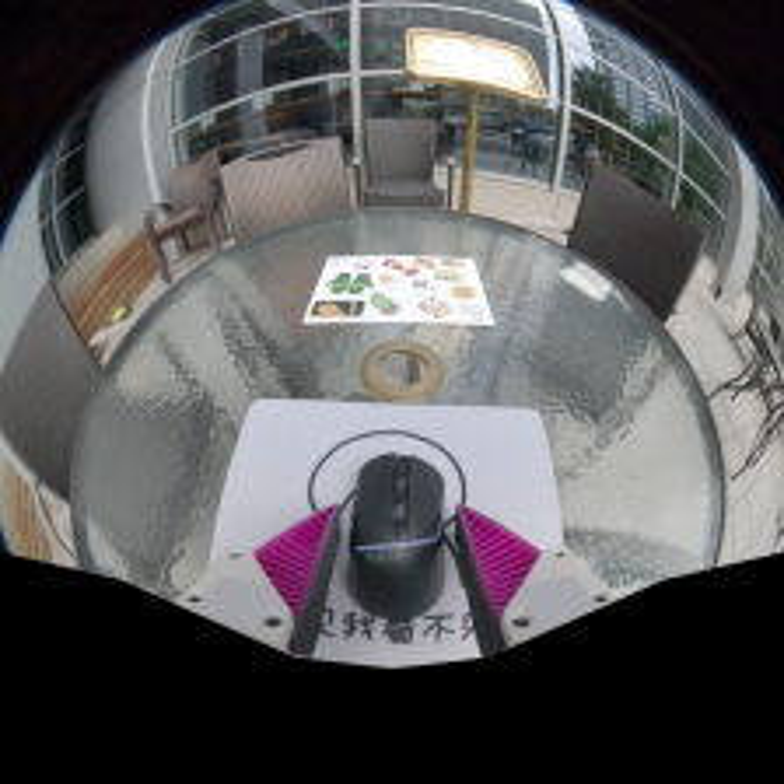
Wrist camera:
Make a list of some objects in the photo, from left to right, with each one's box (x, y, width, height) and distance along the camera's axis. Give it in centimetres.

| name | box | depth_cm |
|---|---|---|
| brown wicker chair | [144, 150, 76, 134] | 175.3 |
| white mouse pad | [210, 399, 354, 266] | 23.7 |
| brown wicker chair | [220, 136, 130, 106] | 92.0 |
| white sticker sheet | [304, 256, 190, 70] | 37.4 |
| beige tape roll | [360, 340, 84, 62] | 27.1 |

